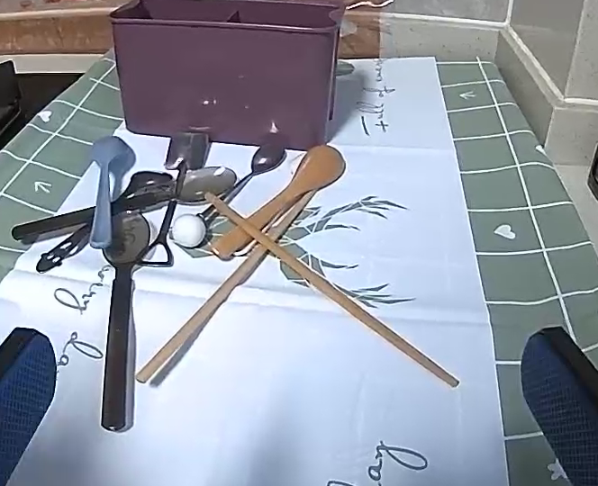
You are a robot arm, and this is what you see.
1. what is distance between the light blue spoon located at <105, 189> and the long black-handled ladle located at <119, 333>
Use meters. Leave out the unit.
0.133
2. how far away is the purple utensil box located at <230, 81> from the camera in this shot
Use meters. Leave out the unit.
0.421
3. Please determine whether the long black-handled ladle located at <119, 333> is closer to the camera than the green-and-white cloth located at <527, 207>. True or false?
True.
